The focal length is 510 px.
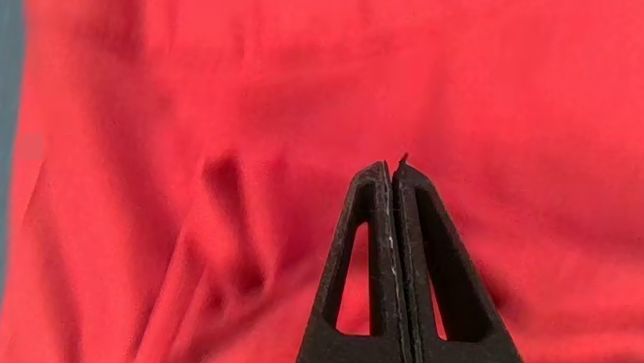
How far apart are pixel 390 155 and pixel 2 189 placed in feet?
0.45

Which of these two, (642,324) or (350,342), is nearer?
(350,342)

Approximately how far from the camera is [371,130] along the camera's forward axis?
0.16 m

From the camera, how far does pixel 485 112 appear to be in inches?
6.38

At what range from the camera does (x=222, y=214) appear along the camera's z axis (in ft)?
0.53

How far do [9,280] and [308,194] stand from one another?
103 millimetres

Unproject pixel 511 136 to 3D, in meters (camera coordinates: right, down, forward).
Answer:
(0.061, -0.014, 0.162)

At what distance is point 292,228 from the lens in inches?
6.40

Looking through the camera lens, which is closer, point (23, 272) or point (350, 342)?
point (350, 342)

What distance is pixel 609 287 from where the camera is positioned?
6.17 inches

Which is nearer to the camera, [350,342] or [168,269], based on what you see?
[350,342]

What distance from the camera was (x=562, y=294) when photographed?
15.7cm

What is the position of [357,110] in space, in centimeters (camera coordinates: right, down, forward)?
(1.1, -2.3, 16.4)

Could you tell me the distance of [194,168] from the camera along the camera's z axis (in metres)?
0.17

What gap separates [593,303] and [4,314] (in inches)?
7.64

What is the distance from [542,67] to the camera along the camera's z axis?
16.2 centimetres

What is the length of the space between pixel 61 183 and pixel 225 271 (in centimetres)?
5.8

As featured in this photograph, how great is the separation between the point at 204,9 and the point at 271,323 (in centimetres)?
10.2

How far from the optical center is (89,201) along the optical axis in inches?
6.45

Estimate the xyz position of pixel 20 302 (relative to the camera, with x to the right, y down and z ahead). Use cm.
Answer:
(-9.8, 3.9, 16.8)

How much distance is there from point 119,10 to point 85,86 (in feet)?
0.09
